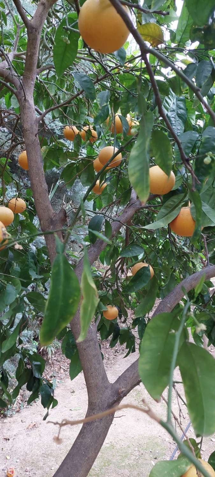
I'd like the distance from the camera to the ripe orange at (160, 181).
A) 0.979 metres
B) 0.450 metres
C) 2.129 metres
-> A
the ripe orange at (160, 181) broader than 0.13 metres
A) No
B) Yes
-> A
